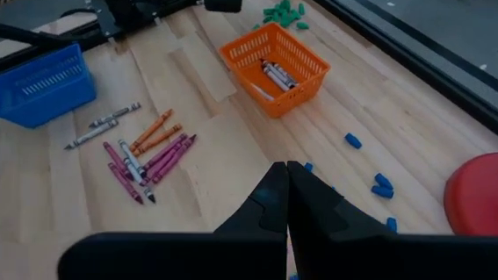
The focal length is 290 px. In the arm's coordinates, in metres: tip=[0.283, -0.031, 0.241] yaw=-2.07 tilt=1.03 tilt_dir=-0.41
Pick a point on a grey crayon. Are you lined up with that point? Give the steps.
Grey crayon: pixel (112, 123)
Going straight down, the gripper lands: below the picture
Error right in the picture ≈ -0.290 m
Error up in the picture ≈ 0.238 m
Picture right, in the arm's axes = (cos(yaw), sin(yaw)) = (cos(-2.07), sin(-2.07)) = (-0.479, -0.878)
Picture up, in the arm's axes = (-sin(yaw), cos(yaw)) = (0.878, -0.479)
Move = error right × picture right + error up × picture up = -0.290 × (-0.479, -0.878) + 0.238 × (0.878, -0.479) = (0.348, 0.141) m
Target = tip + move = (0.283, -0.031) + (0.348, 0.141) = (0.631, 0.110) m
Distance to move = √(0.348² + 0.141²) = 0.375 m
Lined up (within 0.02 m)? 0.375 ≥ 0.02, so no
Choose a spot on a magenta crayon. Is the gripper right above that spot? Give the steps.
Magenta crayon: pixel (158, 157)
Going straight down, the gripper lands: below the picture
Error right in the picture ≈ -0.194 m
Error up in the picture ≈ 0.165 m
Picture right, in the arm's axes = (cos(yaw), sin(yaw)) = (cos(-2.07), sin(-2.07)) = (-0.479, -0.878)
Picture up, in the arm's axes = (-sin(yaw), cos(yaw)) = (0.878, -0.479)
Move = error right × picture right + error up × picture up = -0.194 × (-0.479, -0.878) + 0.165 × (0.878, -0.479) = (0.238, 0.091) m
Target = tip + move = (0.283, -0.031) + (0.238, 0.091) = (0.521, 0.060) m
Distance to move = √(0.238² + 0.091²) = 0.255 m
Lined up (within 0.02 m)? 0.255 ≥ 0.02, so no
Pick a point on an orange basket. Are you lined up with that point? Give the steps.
Orange basket: pixel (269, 44)
Going straight down, the gripper lands: below the picture
Error right in the picture ≈ -0.023 m
Error up in the picture ≈ 0.372 m
Picture right, in the arm's axes = (cos(yaw), sin(yaw)) = (cos(-2.07), sin(-2.07)) = (-0.479, -0.878)
Picture up, in the arm's axes = (-sin(yaw), cos(yaw)) = (0.878, -0.479)
Move = error right × picture right + error up × picture up = -0.023 × (-0.479, -0.878) + 0.372 × (0.878, -0.479) = (0.338, -0.158) m
Target = tip + move = (0.283, -0.031) + (0.338, -0.158) = (0.621, -0.189) m
Distance to move = √(0.338² + (-0.158)²) = 0.373 m
Lined up (within 0.02 m)? 0.373 ≥ 0.02, so no
